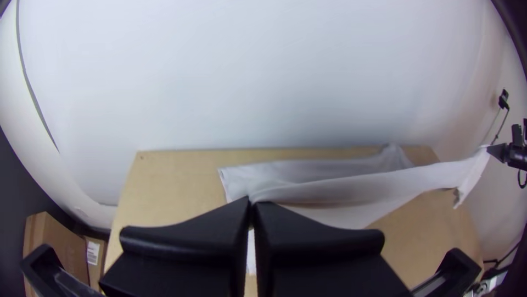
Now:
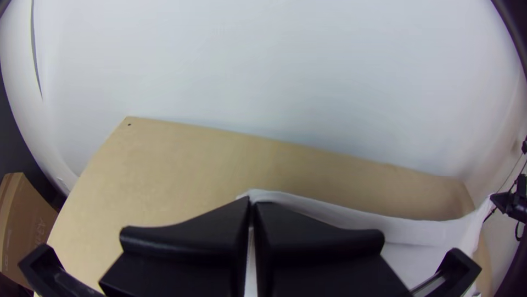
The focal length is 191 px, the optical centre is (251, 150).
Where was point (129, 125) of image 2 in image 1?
[142, 158]
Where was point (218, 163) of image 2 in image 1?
[206, 173]
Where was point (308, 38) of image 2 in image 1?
[246, 83]
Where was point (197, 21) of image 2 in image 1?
[173, 88]
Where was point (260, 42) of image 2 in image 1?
[216, 94]
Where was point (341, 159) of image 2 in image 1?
[289, 154]
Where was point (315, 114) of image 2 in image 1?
[264, 128]
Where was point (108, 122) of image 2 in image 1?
[124, 157]
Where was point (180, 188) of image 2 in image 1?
[186, 192]
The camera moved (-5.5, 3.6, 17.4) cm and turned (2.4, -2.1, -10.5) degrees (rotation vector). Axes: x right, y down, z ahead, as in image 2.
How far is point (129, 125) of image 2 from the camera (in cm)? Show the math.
Same point in image 1: (142, 158)
Lens distortion: too large to triangulate
Estimated depth ≈ 30.5 cm
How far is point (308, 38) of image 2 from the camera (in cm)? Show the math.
Same point in image 1: (246, 83)
Lens distortion: too large to triangulate
Estimated depth ≈ 23.4 cm
